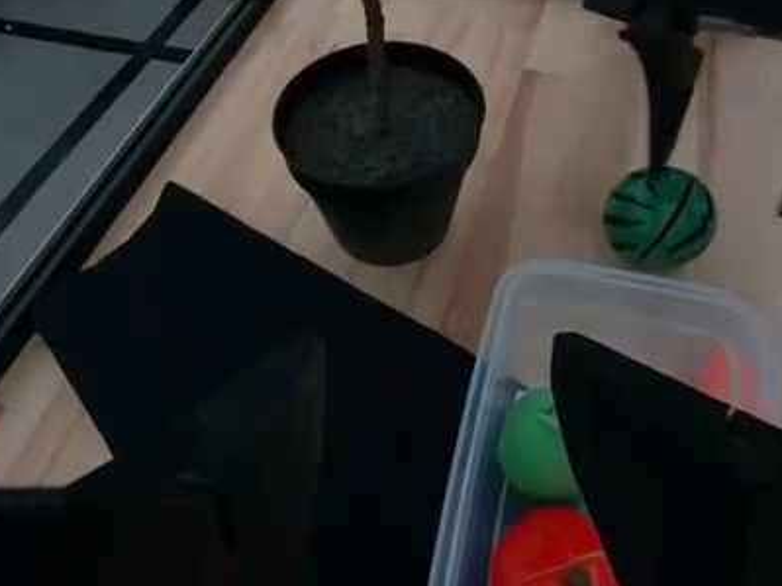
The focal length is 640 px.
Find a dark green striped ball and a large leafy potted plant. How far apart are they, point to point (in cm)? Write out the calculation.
Dark green striped ball: at (661, 208), depth ≈ 36.8 cm
Large leafy potted plant: at (377, 122), depth ≈ 38.0 cm
Offset across the image ≈ 17.3 cm
Depth offset = 38.0 − 36.8 = 1.2 cm
Straight-line distance = √(offset across the image² + depth offset²) = √(17.3² + 1.2²) = 17.3 cm
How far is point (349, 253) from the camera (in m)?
0.432
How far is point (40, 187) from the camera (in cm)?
174.2
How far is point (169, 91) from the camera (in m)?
0.522
